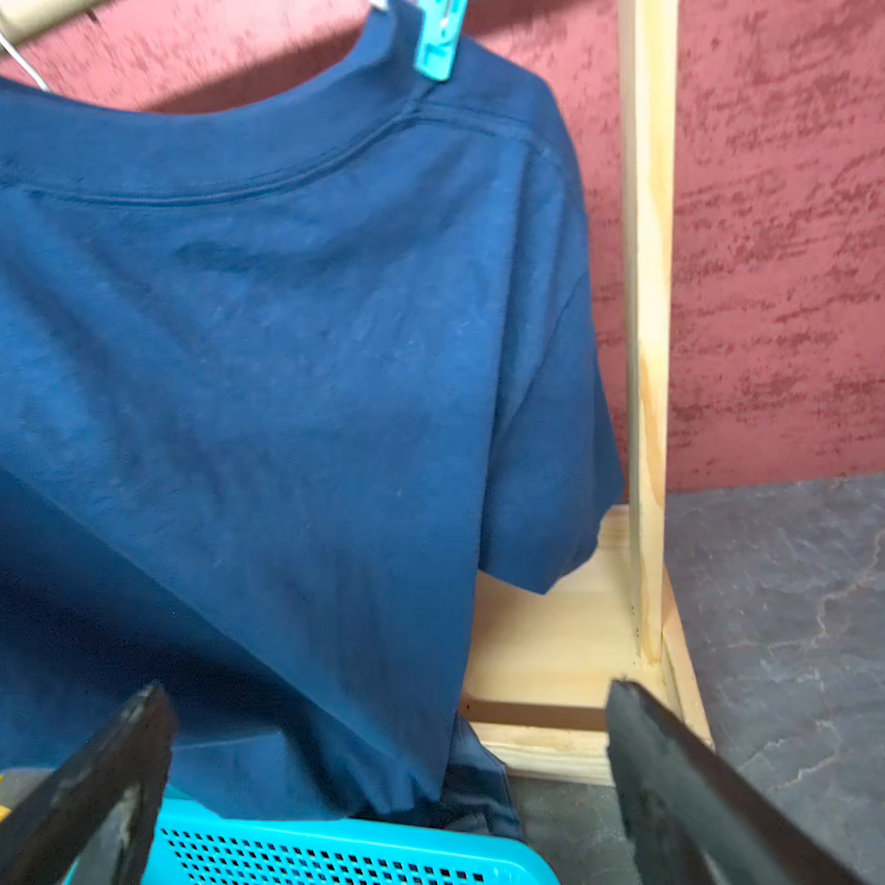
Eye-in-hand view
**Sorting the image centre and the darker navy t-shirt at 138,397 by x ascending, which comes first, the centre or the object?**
The object.

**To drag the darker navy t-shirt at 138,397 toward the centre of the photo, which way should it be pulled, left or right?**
Right.

